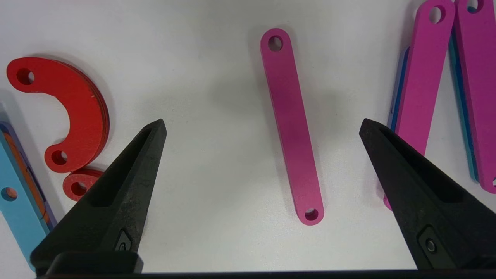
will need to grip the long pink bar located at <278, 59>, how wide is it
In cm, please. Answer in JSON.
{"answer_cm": 1.8}
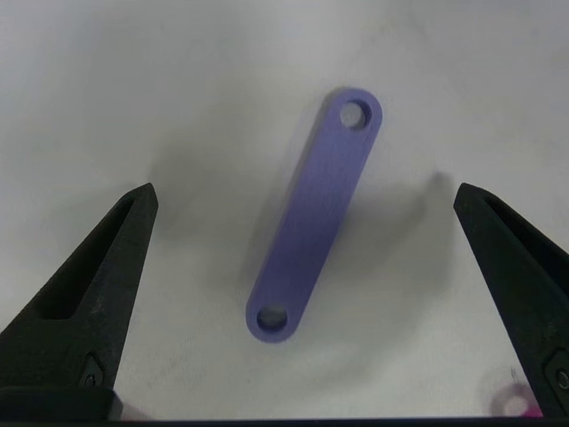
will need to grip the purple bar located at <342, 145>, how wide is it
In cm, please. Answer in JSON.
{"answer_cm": 1.8}
